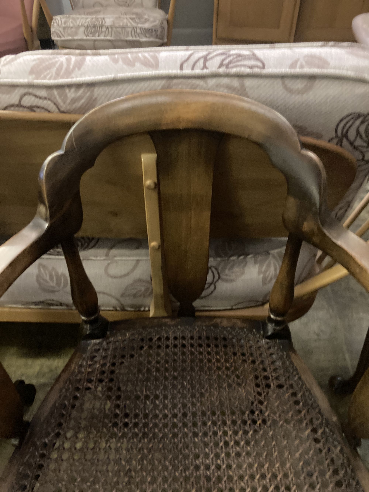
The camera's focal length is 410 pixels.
> what depth is the floral upholstered cushion @ [110, 28] at
Use m. A rough figure will do. Answer in a sentence.
The estimated depth of the floral upholstered cushion @ [110, 28] from the camera is 1.8 m.
> What would a ruler say the floral upholstered cushion @ [110, 28] is, lengthwise? Use m. A rough figure will do. Answer in a sentence.
End to end, the floral upholstered cushion @ [110, 28] spans about 0.5 m.
